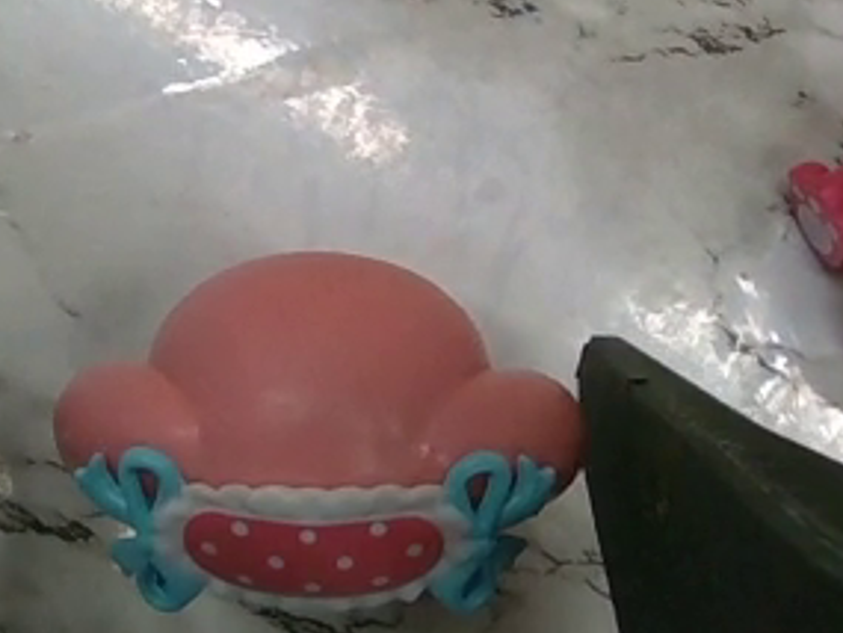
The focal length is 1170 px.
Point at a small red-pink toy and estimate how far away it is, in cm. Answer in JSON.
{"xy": [317, 442], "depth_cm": 11.3}
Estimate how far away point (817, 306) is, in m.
0.167
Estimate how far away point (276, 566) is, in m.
0.114
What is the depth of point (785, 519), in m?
0.088
